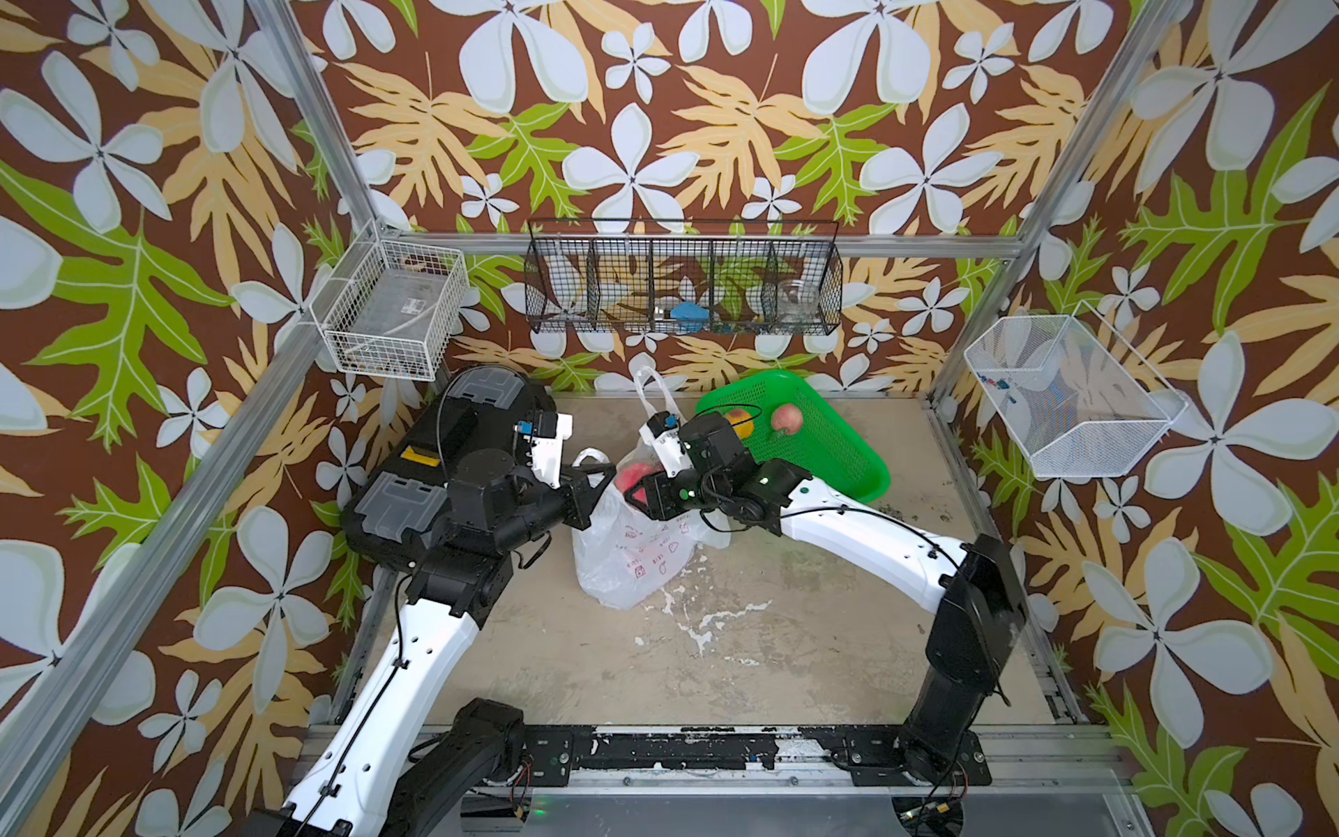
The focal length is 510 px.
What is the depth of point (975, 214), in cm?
92.3
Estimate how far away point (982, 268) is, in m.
1.012
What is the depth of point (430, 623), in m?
0.476
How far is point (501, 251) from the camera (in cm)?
96.3
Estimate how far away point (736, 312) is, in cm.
109.6
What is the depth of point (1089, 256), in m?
0.819
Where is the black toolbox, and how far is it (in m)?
(486, 406), 0.969 m
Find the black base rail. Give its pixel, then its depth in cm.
(870, 755), 75.6 cm
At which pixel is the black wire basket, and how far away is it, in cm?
(622, 276), 98.7 cm
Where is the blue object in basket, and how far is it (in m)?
(690, 317), 0.962 m
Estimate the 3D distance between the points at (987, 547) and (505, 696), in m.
0.720
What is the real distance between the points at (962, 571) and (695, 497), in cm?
31.9
